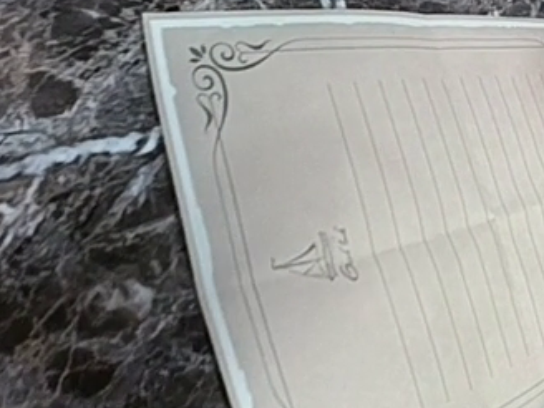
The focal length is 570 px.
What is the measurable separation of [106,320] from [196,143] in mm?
64

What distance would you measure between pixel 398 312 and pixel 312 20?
0.116 m

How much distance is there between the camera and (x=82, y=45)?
0.177 metres

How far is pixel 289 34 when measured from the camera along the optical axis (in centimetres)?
21.0

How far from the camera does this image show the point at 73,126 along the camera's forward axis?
0.170m

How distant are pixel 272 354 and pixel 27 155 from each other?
9.7 centimetres

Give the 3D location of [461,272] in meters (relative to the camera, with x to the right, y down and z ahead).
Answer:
(0.073, 0.028, 0.213)

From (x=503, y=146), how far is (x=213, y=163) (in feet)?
0.445

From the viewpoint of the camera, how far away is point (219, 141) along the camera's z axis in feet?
0.616

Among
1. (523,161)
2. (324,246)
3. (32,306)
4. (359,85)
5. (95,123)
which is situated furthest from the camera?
(523,161)

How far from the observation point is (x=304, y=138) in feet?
0.658

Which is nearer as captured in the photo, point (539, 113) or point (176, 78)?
point (176, 78)

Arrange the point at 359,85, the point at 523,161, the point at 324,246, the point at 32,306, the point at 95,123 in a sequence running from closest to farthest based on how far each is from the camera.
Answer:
the point at 32,306 → the point at 95,123 → the point at 324,246 → the point at 359,85 → the point at 523,161

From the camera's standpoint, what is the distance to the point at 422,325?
19.9 centimetres

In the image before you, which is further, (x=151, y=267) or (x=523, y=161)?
(x=523, y=161)

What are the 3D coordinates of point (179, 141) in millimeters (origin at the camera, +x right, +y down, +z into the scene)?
(-30, -20, 182)

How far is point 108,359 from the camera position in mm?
158

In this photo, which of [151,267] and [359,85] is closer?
[151,267]

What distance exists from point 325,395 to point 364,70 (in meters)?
0.124

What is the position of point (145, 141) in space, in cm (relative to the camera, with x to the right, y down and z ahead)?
(-4.1, -1.9, 17.8)

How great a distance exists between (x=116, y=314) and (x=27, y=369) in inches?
1.24

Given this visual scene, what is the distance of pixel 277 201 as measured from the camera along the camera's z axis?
19.0cm

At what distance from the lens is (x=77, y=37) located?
0.582ft
